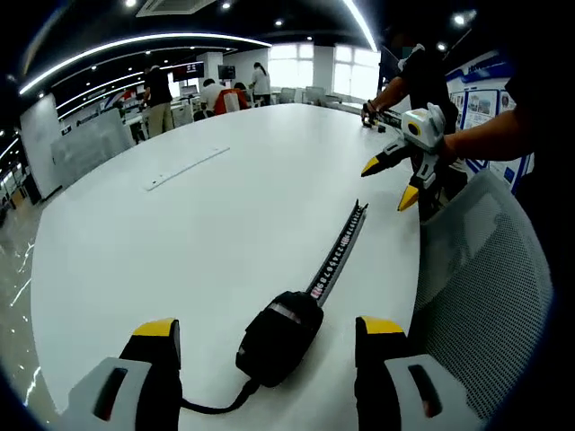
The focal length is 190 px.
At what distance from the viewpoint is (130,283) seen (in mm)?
214

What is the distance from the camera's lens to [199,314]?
197 millimetres

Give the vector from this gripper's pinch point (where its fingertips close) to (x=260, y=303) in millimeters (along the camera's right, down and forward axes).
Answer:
(-22, 31, 99)

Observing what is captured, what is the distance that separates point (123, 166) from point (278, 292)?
74.9 cm

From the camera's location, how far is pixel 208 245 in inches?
10.93

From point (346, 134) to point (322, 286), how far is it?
0.842 m

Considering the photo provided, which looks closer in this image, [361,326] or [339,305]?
[361,326]

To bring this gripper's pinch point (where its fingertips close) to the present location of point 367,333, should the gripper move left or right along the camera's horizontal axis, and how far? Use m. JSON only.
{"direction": "right", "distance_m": 0.043}

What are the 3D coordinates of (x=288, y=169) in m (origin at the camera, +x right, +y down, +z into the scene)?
(0.031, -0.148, 0.467)

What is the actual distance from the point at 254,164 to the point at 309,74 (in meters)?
5.862

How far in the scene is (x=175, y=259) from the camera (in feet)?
0.837

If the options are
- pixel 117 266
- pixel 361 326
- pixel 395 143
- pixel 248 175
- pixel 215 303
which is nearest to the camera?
pixel 361 326

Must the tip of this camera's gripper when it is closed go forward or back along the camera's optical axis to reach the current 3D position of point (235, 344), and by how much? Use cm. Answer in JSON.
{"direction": "forward", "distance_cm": 6.0}

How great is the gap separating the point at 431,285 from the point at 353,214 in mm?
193

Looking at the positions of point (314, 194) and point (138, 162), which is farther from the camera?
point (138, 162)

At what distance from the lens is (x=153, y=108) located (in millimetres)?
2087

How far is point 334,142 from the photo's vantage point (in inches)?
26.69

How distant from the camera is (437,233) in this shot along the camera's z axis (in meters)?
0.287

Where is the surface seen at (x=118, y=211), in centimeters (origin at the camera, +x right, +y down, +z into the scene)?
(-37.6, -3.9, 33.7)

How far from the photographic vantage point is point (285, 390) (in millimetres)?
139

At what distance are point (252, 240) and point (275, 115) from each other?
1.069 meters

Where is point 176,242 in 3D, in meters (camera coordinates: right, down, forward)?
(-0.161, 0.024, 0.278)

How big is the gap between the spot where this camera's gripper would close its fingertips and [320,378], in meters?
0.110

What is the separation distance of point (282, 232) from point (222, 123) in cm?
88.4

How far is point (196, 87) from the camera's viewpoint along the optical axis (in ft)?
10.770

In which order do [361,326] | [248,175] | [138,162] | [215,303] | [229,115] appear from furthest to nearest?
[229,115], [138,162], [248,175], [215,303], [361,326]
